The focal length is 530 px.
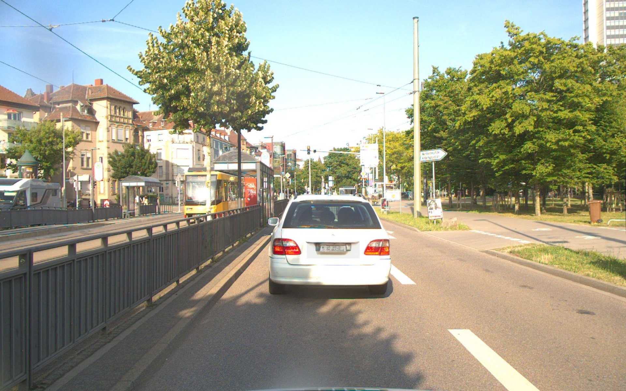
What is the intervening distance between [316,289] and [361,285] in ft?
2.59

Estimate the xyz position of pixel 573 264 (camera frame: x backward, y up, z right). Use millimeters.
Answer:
(-10566, -1378, 5130)

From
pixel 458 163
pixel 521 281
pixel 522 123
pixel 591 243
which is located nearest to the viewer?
pixel 521 281

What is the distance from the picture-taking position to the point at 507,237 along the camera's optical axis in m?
17.0

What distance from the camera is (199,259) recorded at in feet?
30.6

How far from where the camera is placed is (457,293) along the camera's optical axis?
806cm

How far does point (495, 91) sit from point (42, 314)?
26195 mm

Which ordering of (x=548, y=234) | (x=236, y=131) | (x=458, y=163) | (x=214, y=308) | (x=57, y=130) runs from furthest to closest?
(x=57, y=130)
(x=458, y=163)
(x=548, y=234)
(x=236, y=131)
(x=214, y=308)

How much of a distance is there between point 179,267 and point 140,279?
1.78m

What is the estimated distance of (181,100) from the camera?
1256cm

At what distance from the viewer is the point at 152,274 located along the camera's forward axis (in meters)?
6.43

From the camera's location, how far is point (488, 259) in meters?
12.4

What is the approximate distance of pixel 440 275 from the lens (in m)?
9.87

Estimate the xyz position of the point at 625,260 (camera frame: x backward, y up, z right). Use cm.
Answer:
(-1051, -131, 613)

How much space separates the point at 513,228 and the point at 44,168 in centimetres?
5517

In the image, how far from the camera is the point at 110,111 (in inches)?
3117

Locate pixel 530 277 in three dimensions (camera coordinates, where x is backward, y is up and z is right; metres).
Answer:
(-9.66, -1.49, 3.89)

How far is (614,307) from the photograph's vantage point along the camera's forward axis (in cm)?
704

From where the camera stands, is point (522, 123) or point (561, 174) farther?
point (561, 174)

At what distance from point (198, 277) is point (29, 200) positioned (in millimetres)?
24902

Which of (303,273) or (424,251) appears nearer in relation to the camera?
(303,273)

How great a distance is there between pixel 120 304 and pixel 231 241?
25.3 feet
